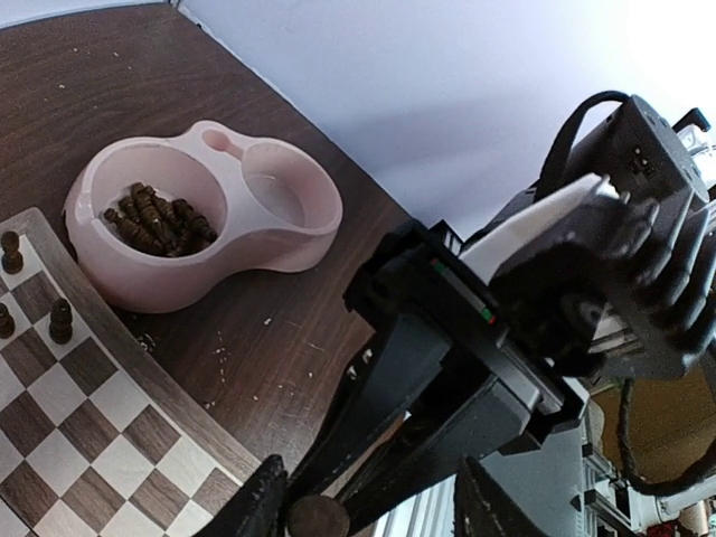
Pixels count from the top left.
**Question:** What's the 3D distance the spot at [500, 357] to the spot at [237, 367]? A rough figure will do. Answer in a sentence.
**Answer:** Taking depth into account, the spot at [500, 357] and the spot at [237, 367] are 10 inches apart.

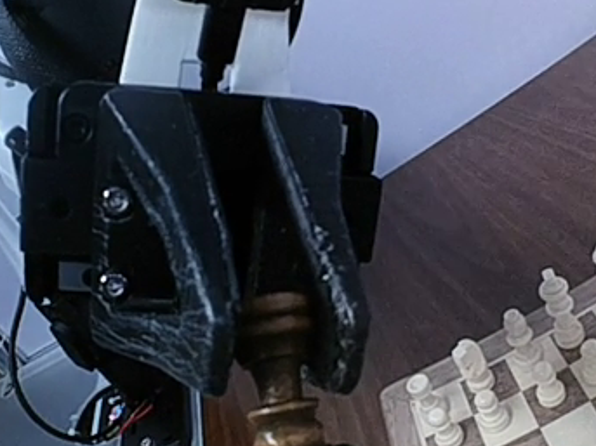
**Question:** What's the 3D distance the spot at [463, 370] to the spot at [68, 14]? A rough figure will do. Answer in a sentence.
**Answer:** Taking depth into account, the spot at [463, 370] and the spot at [68, 14] are 11 inches apart.

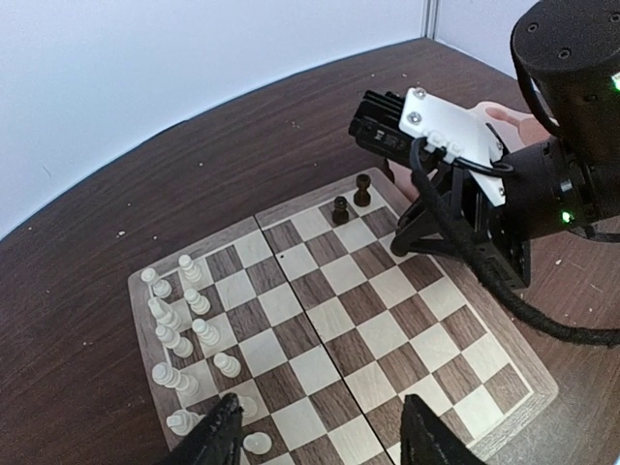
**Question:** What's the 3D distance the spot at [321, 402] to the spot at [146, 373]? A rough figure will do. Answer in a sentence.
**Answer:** Taking depth into account, the spot at [321, 402] and the spot at [146, 373] are 6 inches apart.

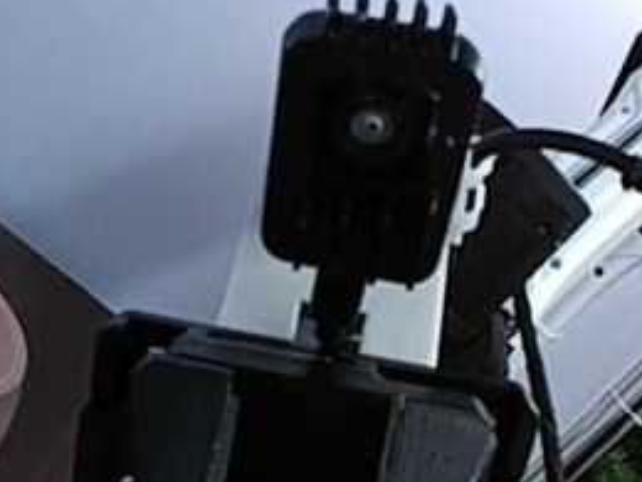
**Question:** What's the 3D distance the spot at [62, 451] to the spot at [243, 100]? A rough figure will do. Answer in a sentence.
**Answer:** Taking depth into account, the spot at [62, 451] and the spot at [243, 100] are 13 inches apart.

